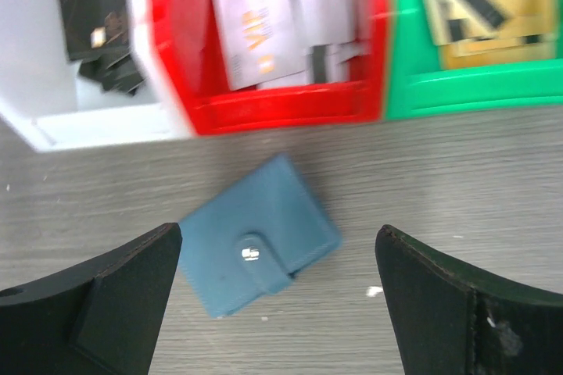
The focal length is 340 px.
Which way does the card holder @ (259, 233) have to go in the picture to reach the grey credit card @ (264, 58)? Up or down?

up

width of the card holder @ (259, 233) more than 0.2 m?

no

